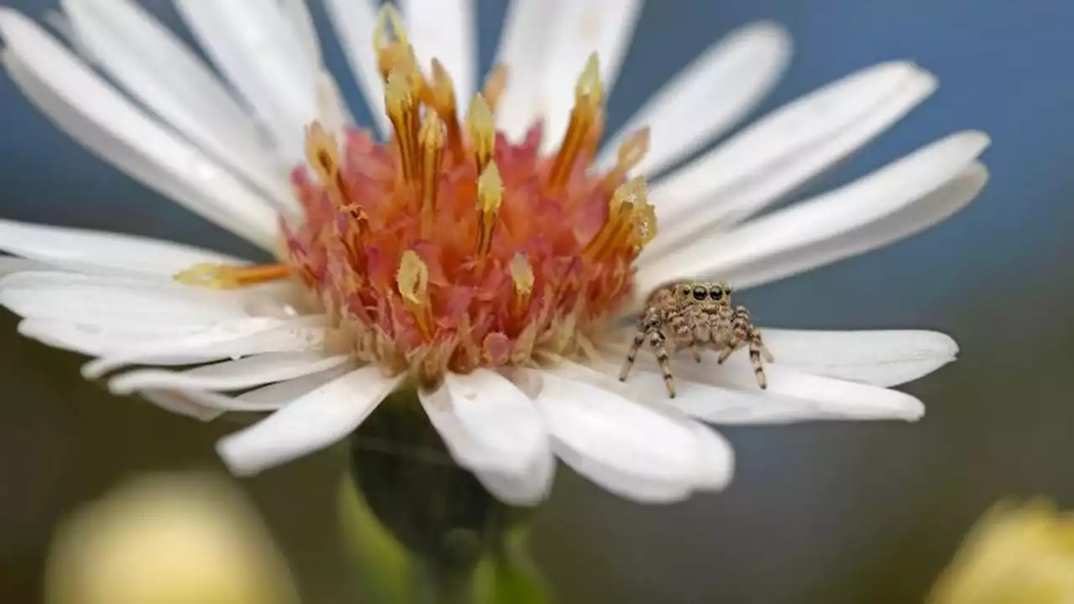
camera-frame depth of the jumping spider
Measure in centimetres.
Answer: approximately 4.0cm
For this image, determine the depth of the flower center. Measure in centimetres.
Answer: approximately 4.3cm
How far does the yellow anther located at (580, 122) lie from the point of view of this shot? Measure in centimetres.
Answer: approximately 4.6cm
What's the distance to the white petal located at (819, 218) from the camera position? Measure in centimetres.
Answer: approximately 4.5cm
